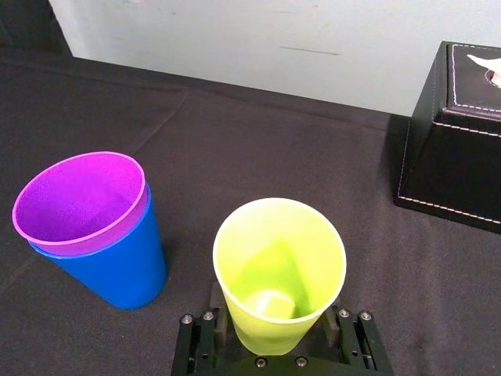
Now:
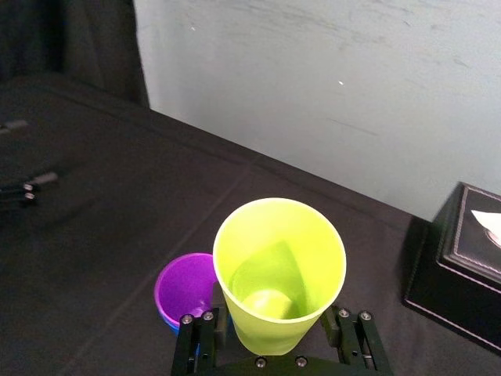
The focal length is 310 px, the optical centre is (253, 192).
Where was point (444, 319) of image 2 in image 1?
[450, 209]
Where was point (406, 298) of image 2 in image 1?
[399, 195]
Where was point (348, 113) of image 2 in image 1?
[302, 34]
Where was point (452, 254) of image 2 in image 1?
[453, 106]
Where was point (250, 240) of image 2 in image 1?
moved
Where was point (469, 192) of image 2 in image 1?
[455, 48]
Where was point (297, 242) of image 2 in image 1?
moved
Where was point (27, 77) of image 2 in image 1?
out of view
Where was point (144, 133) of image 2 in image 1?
[57, 78]
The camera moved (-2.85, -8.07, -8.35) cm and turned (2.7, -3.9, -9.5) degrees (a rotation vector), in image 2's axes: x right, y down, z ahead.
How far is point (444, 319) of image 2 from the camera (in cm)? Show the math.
Same point in image 1: (450, 209)
Lens distortion: small
Corrected for the turn = (450, 209) rotated by (-2.7, 3.9, 9.5) degrees = (475, 261)
Shift in y = 261 - 319 = -58 px
Pixels from centre = 261 - 192 = 69 px
Depth = (focal length * move down - pixels from centre * move ahead) / shift = (310 * (-8.07) - 69 * (-8.35)) / (-58) = (-2501.7 - (-576.15)) / (-58) = -1925.55 / (-58) = 33.2 cm
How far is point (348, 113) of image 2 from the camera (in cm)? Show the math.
Same point in image 1: (302, 34)
Lens distortion: small
Corrected for the turn = (302, 34) rotated by (-2.7, 3.9, 9.5) degrees = (347, 61)
Shift in y = 61 - 113 = -52 px
Pixels from centre = 61 - 192 = -131 px
Depth = (focal length * move down - pixels from centre * move ahead) / shift = (310 * (-8.07) - (-131) * (-8.35)) / (-52) = (-2501.7 - 1093.85) / (-52) = -3595.55 / (-52) = 69.1 cm
